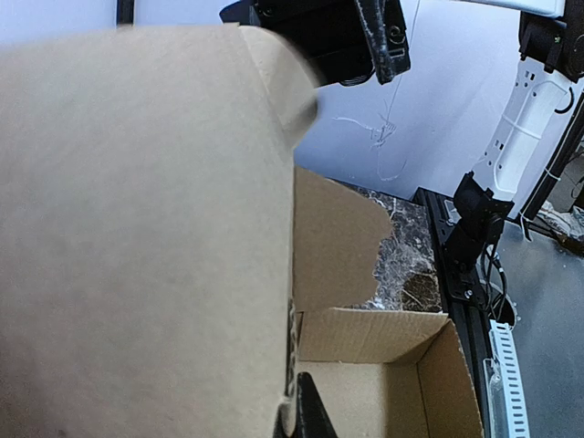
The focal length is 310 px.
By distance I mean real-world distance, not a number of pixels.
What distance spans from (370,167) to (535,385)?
0.522m

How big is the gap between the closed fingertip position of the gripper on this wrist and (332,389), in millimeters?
127

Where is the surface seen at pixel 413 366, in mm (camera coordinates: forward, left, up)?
(215, -102, -115)

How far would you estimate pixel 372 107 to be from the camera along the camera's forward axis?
0.573 meters

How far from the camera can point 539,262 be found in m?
0.513

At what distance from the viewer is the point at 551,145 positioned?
19.78 inches

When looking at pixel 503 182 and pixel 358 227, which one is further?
pixel 503 182

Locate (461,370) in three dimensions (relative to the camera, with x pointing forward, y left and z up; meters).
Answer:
(0.164, -0.114, -0.097)

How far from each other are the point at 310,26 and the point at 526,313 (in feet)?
1.755

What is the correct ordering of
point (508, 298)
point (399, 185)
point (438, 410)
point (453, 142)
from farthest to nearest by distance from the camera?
1. point (399, 185)
2. point (453, 142)
3. point (508, 298)
4. point (438, 410)

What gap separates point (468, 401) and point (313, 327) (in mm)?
113

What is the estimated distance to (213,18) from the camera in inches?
21.10

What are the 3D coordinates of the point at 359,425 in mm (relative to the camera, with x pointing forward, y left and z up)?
(178, -51, -140)

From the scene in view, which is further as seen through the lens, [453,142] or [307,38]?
[453,142]

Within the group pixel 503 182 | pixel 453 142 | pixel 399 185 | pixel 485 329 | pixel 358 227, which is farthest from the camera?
pixel 399 185

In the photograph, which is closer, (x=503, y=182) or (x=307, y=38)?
(x=307, y=38)

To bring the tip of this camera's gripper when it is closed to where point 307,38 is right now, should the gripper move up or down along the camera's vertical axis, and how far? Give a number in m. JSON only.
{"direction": "up", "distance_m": 0.149}

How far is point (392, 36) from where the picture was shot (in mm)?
140

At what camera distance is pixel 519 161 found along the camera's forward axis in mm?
327

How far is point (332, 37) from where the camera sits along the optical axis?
143 millimetres

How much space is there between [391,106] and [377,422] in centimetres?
54.8

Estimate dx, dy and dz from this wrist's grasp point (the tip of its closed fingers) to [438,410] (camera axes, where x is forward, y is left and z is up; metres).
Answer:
(0.080, -0.105, -0.078)

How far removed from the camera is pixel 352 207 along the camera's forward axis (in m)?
0.134

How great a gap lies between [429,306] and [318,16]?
38.8cm

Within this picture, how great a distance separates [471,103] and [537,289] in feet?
1.262

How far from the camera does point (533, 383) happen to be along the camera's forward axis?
29.7 cm
